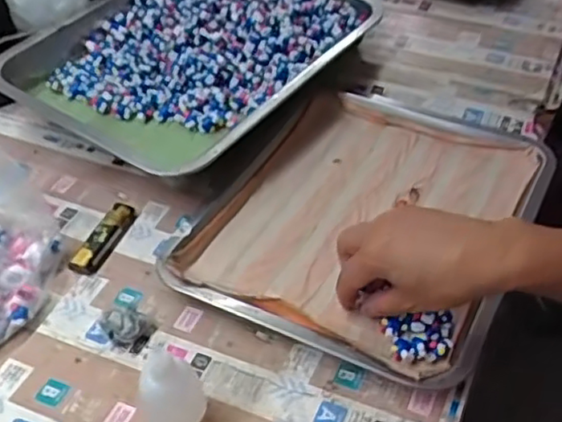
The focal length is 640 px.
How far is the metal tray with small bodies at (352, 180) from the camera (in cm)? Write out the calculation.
Edges: (171, 247), (471, 368)
Real size ≈ 28.8 cm
Size in pixels = √((471 − 171)² + (368 − 247)²) = 323 px
Distance = focal length × real size ÷ size in pixels = 640 × 28.8 ÷ 323 = 57.1 cm
